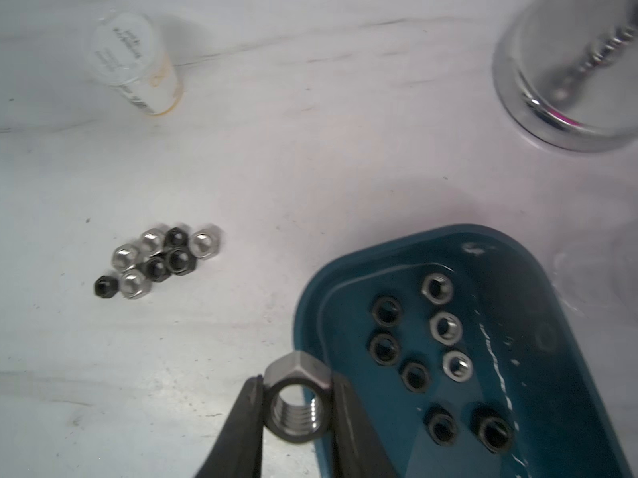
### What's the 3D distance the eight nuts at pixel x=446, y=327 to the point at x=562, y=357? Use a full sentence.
From the eight nuts at pixel x=446, y=327 to the point at x=562, y=357 it is 6.9 centimeters.

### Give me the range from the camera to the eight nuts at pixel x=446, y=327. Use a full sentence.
In this image, the depth of the eight nuts at pixel x=446, y=327 is roughly 22.6 centimeters.

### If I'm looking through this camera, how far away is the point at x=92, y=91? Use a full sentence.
Along the camera's viewing axis, the point at x=92, y=91 is 27.7 centimeters out.

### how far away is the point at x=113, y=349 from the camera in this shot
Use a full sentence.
The camera is separated from the point at x=113, y=349 by 23.0 centimeters.

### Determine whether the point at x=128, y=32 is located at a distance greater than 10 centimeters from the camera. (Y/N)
Y

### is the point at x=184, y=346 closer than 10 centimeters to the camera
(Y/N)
N

